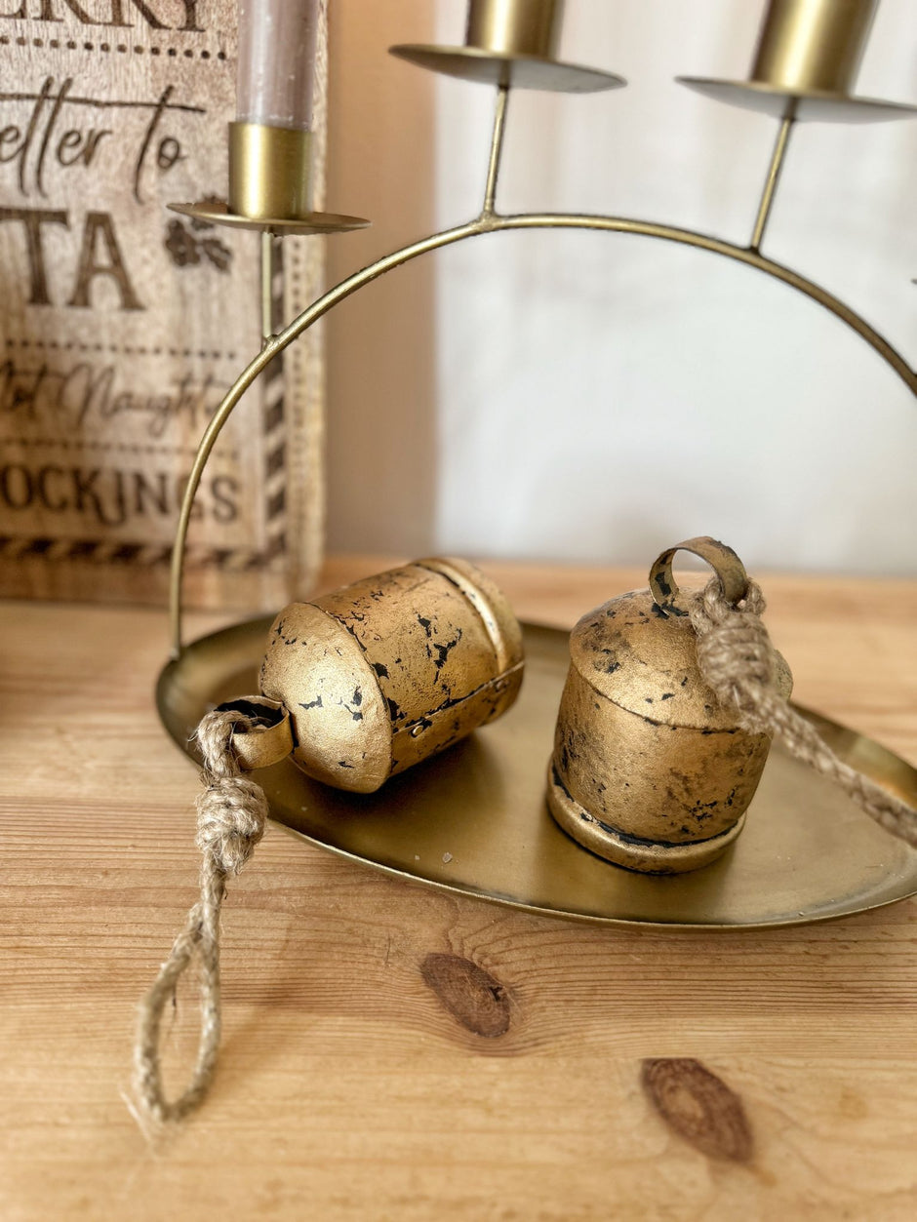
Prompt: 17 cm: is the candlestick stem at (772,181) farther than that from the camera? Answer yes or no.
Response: yes

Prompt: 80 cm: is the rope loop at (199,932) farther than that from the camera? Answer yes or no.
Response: no

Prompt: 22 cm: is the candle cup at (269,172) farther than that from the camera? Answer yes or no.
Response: yes

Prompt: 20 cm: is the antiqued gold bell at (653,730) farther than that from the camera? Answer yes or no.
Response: yes

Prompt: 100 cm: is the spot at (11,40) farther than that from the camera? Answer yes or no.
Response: no

